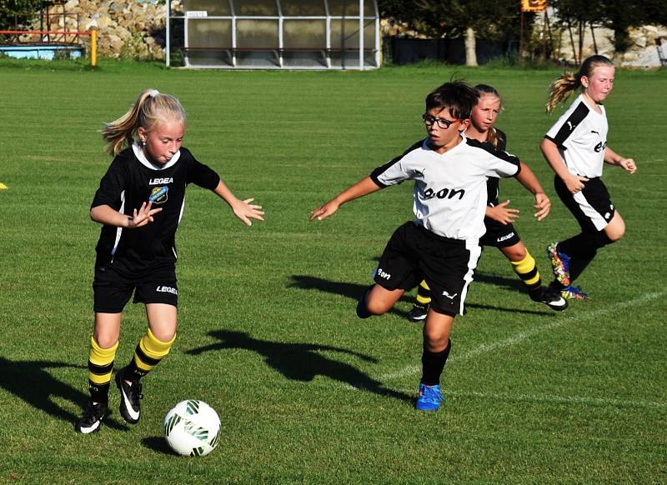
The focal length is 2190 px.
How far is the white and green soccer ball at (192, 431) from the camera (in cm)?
1137.5
